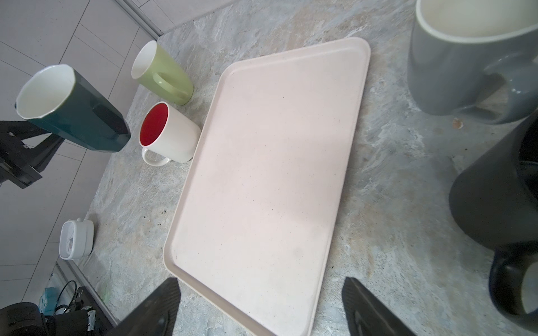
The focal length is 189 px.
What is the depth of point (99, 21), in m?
0.585
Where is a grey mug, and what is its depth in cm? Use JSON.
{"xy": [454, 69], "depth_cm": 13.7}
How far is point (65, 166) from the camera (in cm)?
55.8
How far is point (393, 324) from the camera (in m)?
0.063
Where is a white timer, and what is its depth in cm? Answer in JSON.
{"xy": [76, 239], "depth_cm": 47.5}
